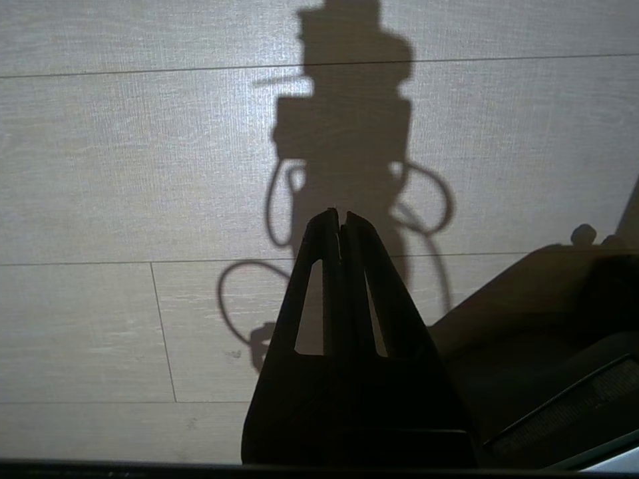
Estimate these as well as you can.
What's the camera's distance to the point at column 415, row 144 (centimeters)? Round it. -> 44 cm
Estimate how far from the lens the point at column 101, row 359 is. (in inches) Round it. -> 21 in
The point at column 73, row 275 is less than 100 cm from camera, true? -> yes
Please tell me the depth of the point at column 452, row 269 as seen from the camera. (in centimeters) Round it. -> 49 cm
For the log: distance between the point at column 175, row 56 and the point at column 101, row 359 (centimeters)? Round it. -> 37 cm
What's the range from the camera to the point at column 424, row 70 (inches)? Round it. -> 16 in
